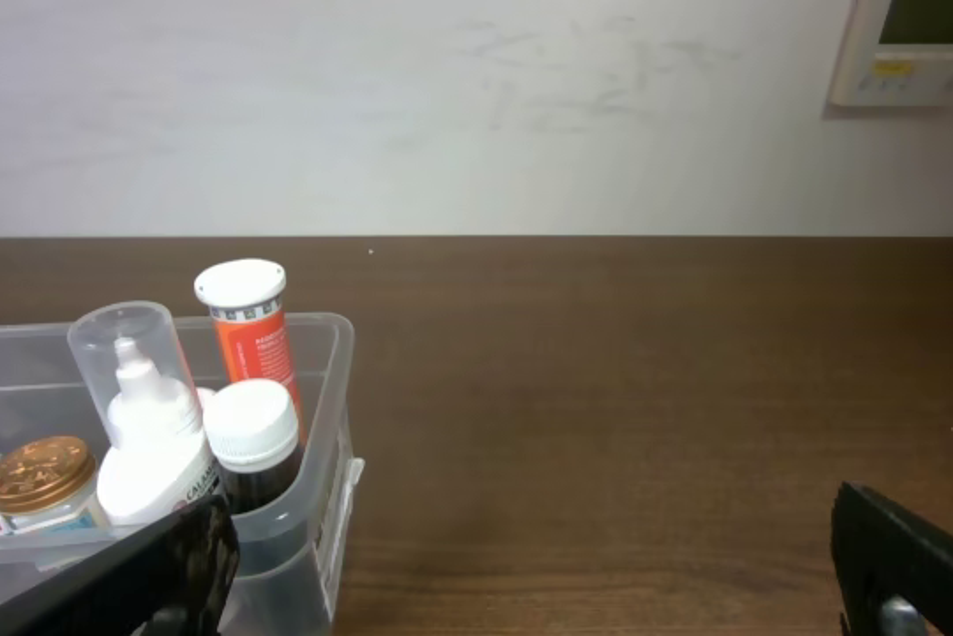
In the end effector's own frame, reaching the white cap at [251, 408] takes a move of 9.3 centimeters to the left, 4.4 centimeters down and 9.9 centimeters forward.
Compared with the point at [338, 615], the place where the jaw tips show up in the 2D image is higher.
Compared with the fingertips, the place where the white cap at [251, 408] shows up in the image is higher.
